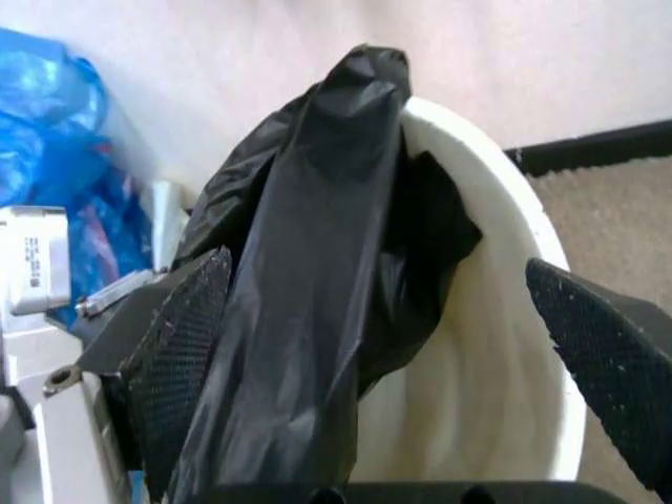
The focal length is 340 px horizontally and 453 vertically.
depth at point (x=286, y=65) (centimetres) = 49.7
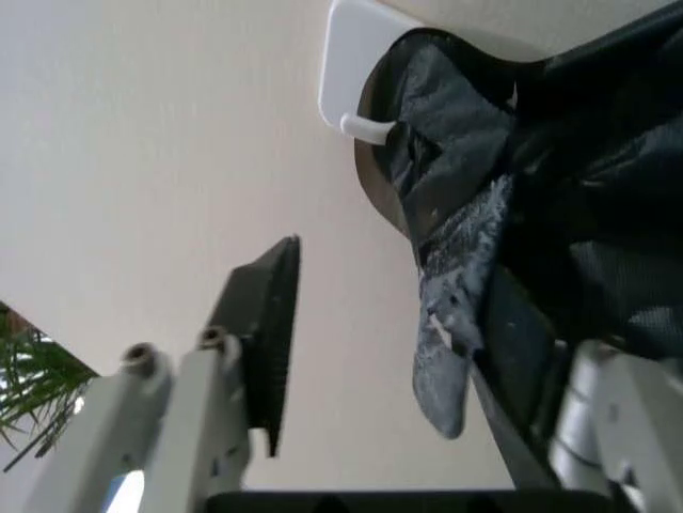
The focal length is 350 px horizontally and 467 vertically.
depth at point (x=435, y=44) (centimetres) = 12.9
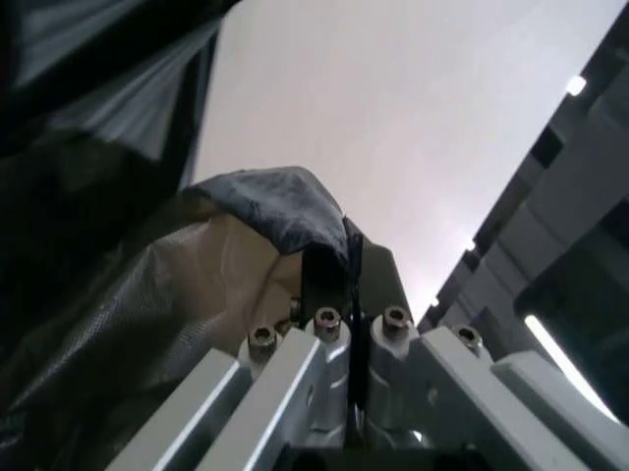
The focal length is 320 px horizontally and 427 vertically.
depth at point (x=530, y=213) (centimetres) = 342.2
